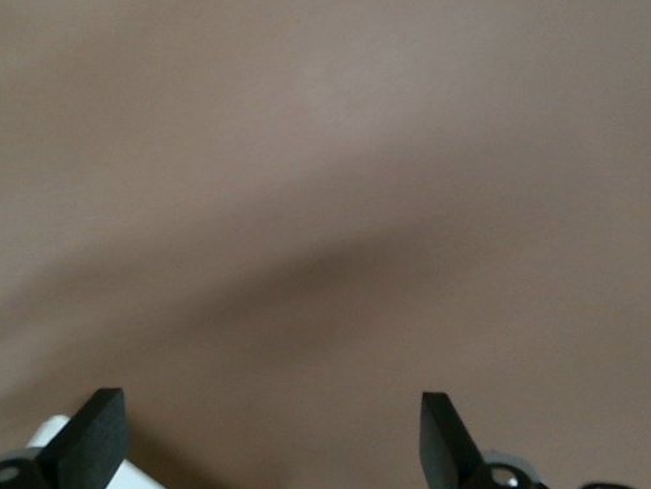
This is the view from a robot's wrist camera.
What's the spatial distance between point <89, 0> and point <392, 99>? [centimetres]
My estimate is 27.9 cm.
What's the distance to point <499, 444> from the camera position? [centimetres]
Maybe 49.8 cm.
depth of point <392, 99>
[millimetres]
Roughly 432 mm.
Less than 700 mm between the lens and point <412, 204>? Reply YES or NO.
YES
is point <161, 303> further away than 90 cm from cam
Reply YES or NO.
NO
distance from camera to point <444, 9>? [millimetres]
Approximately 414 mm.
